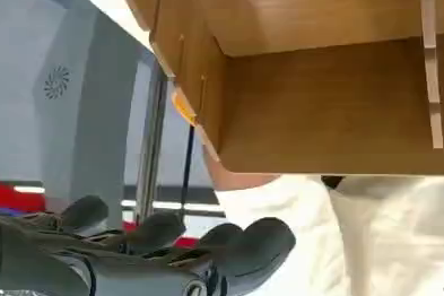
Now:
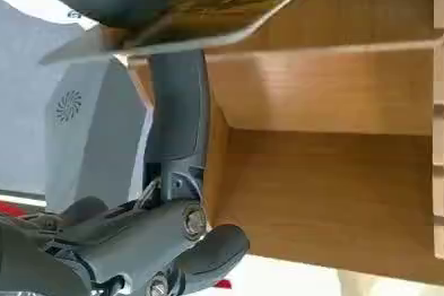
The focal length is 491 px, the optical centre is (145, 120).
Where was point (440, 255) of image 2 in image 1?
[438, 146]
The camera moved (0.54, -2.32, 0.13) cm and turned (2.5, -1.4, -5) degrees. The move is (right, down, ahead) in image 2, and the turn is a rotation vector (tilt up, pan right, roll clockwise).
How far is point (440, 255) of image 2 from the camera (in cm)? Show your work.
Same point in image 1: (438, 146)
Lens distortion: small
Without the rotation = (438, 146) rotated by (-2.5, 1.4, 5) degrees = (451, 195)
Shift in y = 195 - 255 = -60 px
Pixels from centre = 195 - 120 = 75 px
Depth = (focal length * move down - pixels from centre * move ahead) / shift = (491 * (-2.32) - 75 * 0.13) / (-60) = (-1139.12 - 9.75) / (-60) = -1148.87 / (-60) = 19.1 cm
